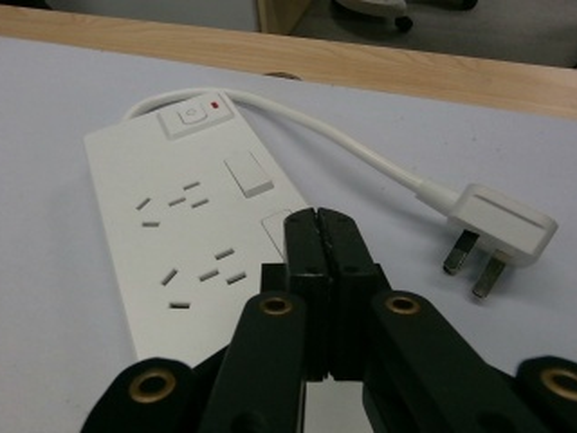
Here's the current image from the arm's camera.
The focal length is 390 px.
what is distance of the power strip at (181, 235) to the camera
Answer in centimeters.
16.5
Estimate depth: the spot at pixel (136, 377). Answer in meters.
0.057
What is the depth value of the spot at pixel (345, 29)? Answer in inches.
63.2
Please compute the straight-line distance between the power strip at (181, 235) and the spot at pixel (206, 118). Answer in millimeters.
78
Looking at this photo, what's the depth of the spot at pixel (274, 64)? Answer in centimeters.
33.6
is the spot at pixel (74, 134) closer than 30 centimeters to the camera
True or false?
True
